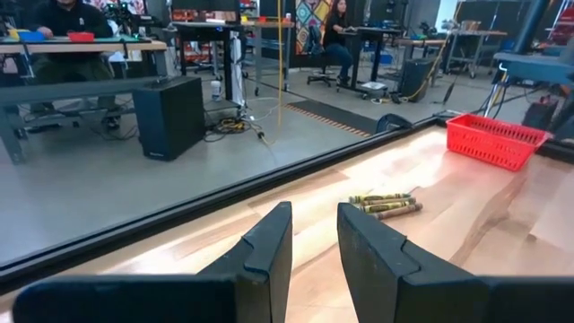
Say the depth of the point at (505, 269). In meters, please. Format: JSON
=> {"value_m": 0.30}
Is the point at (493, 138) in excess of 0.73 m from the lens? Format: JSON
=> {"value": false}
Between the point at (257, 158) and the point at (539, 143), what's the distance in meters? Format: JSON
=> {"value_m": 1.95}
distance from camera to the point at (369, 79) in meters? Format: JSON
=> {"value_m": 4.58}
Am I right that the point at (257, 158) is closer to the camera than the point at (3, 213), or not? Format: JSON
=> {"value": false}
